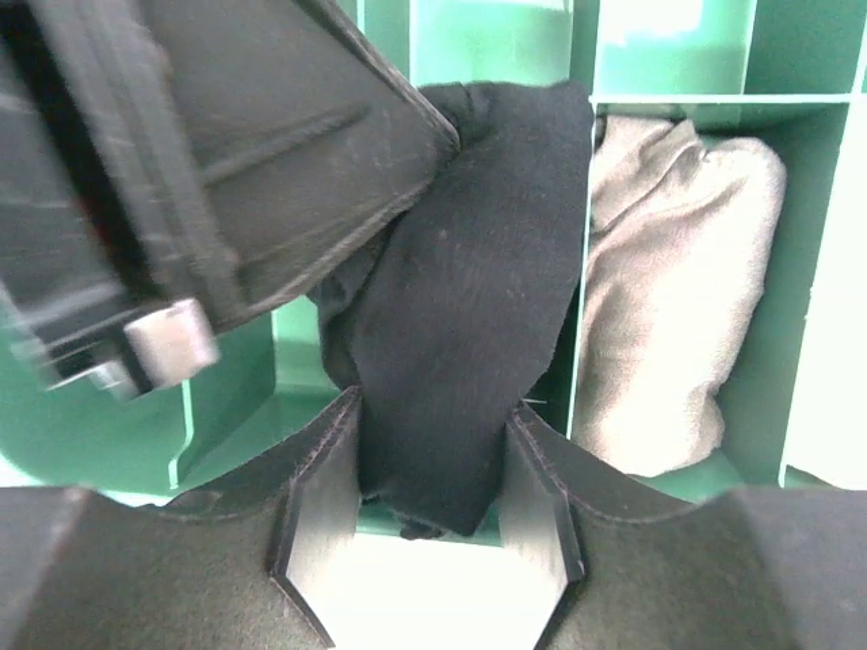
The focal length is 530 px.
Which way along the image's horizontal axis does the beige folded cloth seen at <672, 298> need to go to meet the black underwear seen at <461, 312>? Reply with left or right.
Answer: Left
Moving 1 cm along the pointing direction, do the gripper's fingertips overshoot the beige folded cloth seen at <672, 298>?
Answer: Nope
